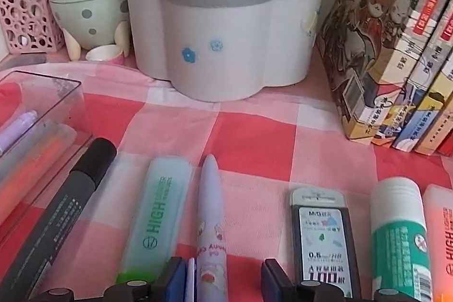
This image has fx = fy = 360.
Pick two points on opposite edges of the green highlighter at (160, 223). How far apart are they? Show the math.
Actual size ~ 2.3 cm
Opposite edges: (135, 216), (178, 229)
Size in pixels = sqrt((178 - 135)**2 + (229 - 216)**2) = 45 px
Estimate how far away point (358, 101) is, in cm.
22.1
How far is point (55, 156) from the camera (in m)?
0.202
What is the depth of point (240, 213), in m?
0.193
